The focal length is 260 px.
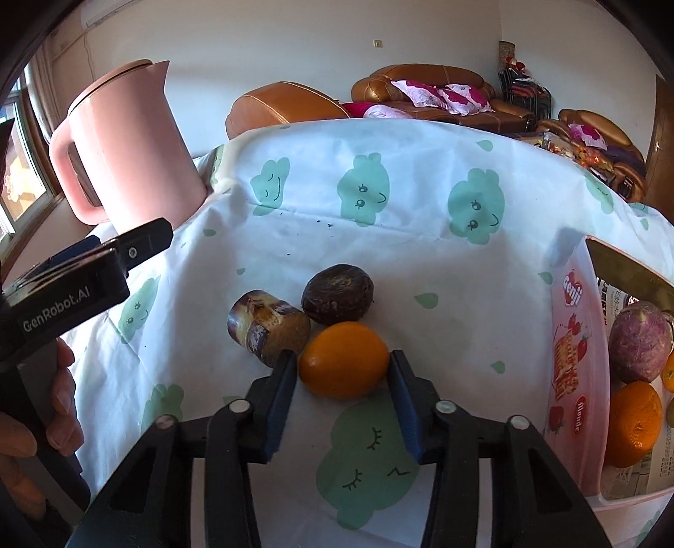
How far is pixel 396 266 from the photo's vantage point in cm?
16.2

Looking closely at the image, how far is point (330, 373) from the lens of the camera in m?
0.102

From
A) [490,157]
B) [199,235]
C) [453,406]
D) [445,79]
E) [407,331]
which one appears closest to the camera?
[453,406]

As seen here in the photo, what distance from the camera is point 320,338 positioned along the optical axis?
0.110 m

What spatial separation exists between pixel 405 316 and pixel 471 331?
0.127ft

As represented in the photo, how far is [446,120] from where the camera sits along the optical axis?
1.569 m

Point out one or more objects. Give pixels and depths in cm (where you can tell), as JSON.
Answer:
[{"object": "dark passion fruit", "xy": [337, 299], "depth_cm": 12.8}, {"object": "pink box", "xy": [577, 363]}, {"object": "purple round fruit", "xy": [640, 342]}, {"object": "orange", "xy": [634, 424]}]

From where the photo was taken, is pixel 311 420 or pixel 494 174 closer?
pixel 311 420

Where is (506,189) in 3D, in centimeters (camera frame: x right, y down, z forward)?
(12.4, -7.5, 15.3)

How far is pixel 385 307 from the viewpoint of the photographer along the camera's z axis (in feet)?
0.476

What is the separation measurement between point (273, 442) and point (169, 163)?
29.8 cm

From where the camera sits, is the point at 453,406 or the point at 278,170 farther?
the point at 278,170

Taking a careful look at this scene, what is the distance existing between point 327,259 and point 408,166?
0.323 ft

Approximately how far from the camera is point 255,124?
3.504 feet

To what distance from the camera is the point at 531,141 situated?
1140mm

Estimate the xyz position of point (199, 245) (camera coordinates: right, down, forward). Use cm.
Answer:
(-12.2, -3.9, 19.9)

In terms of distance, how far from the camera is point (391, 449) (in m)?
0.097

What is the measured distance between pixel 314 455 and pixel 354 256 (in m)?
0.127
